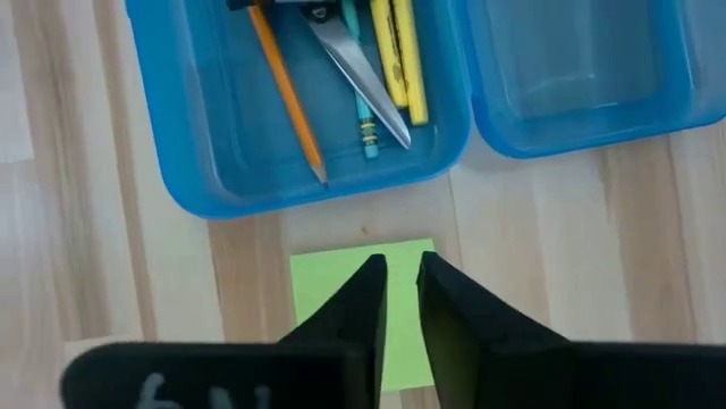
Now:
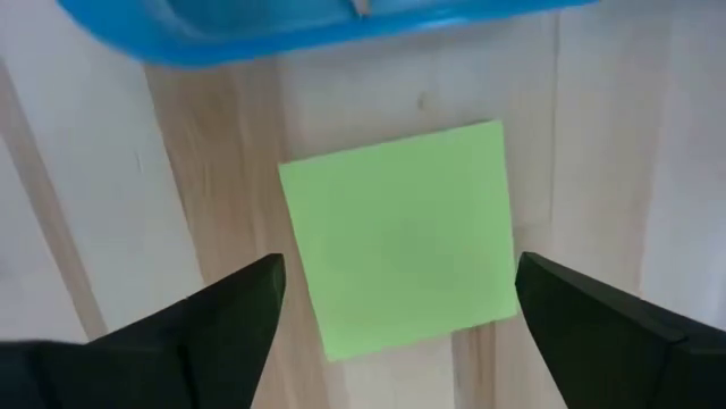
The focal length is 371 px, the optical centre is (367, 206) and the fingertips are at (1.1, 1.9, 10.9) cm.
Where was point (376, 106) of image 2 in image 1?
[336, 233]
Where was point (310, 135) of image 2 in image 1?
[297, 249]
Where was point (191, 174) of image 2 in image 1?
[224, 271]
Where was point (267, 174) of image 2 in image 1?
[270, 271]
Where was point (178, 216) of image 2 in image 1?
[213, 294]
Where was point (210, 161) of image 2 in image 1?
[237, 264]
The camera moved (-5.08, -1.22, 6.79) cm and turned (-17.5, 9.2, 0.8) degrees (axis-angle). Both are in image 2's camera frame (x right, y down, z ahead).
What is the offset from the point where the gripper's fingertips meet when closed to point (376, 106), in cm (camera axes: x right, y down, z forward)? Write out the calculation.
In image 1: (336, 233)
Lens distortion: small
With the camera's turn undone = (336, 233) rotated by (17.5, -9.2, -0.8) degrees = (272, 118)
Parallax in x = 272 − 376 = -104 px
Pixels from centre = 272 − 367 = -95 px
Depth = (focal length × move right − pixels from centre × move ahead) / parallax = (371 × (-5.08) − (-95) × 6.79) / (-104) = (-1884.68 − (-645.05)) / (-104) = -1239.63 / (-104) = 11.9 cm
Right of the camera = (x − centre x) × depth / focal length = (376 − 367) × 11.9 / 371 = 0.3 cm
Down from the camera = (y − centre y) × depth / focal length = (106 − 206) × 11.9 / 371 = -3.2 cm
Offset = (right, down, depth) − fingertips = (0.3, -3.2, 11.9) − (1.1, 1.9, 10.9) = (-0.8, -5.1, 1.0) cm
Between the fingers? no
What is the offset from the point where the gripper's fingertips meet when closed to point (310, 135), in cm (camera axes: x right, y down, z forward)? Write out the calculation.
In image 1: (297, 249)
Lens distortion: small
With the camera's turn undone = (297, 249) rotated by (17.5, -9.2, -0.8) degrees = (231, 135)
Parallax in x = 231 − 310 = -79 px
Pixels from centre = 231 − 367 = -136 px
Depth = (focal length × move right − pixels from centre × move ahead) / parallax = (371 × (-5.08) − (-136) × 6.79) / (-79) = (-1884.68 − (-923.44)) / (-79) = -961.24 / (-79) = 12.2 cm
Right of the camera = (x − centre x) × depth / focal length = (310 − 367) × 12.2 / 371 = -1.9 cm
Down from the camera = (y − centre y) × depth / focal length = (135 − 206) × 12.2 / 371 = -2.3 cm
Offset = (right, down, depth) − fingertips = (-1.9, -2.3, 12.2) − (1.1, 1.9, 10.9) = (-3.0, -4.2, 1.3) cm
Between the fingers? no
